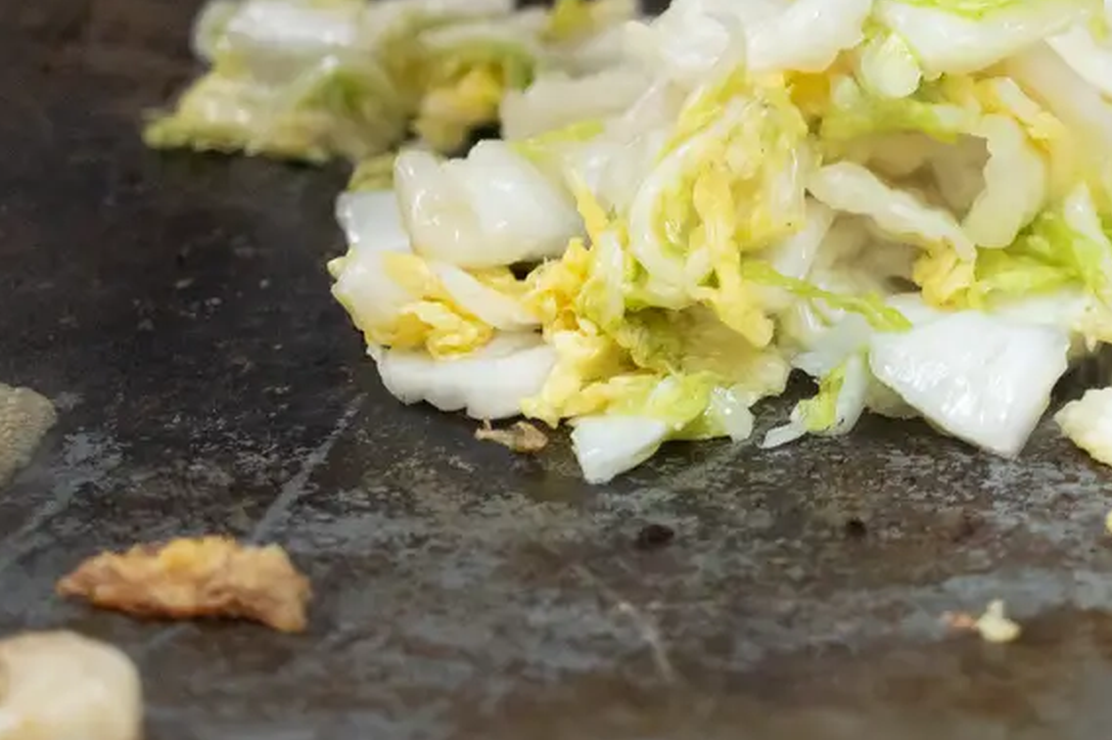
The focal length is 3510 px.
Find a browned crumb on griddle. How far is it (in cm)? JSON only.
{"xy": [196, 582], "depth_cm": 45.6}
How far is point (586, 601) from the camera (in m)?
0.465
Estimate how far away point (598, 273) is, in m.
0.503
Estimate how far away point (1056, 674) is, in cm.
45.6
